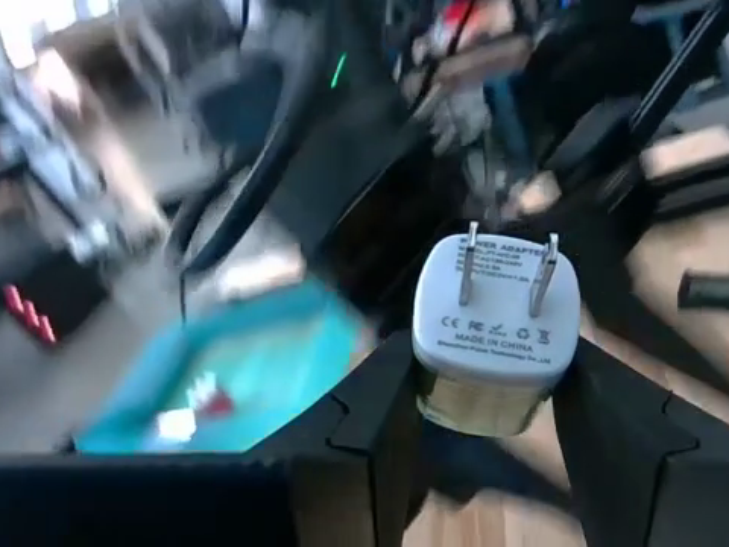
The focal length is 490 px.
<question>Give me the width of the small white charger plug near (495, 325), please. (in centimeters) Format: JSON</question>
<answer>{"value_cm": 2.9}</answer>
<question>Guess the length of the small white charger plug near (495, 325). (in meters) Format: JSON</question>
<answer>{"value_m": 0.041}</answer>
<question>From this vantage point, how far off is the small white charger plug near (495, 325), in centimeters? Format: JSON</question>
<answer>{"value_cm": 8.5}</answer>
